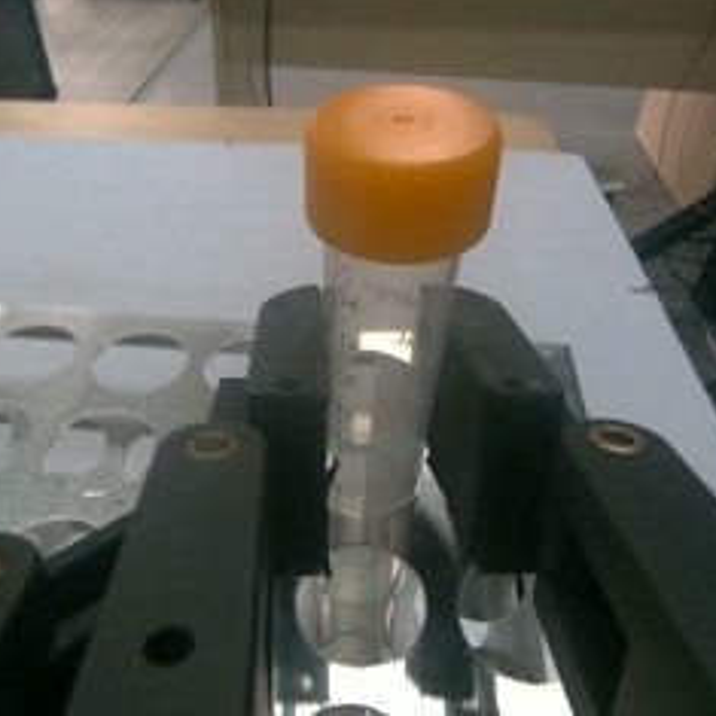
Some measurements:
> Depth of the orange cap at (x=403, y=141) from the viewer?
approx. 5.9 cm
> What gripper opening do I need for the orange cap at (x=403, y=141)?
approx. 1.8 cm
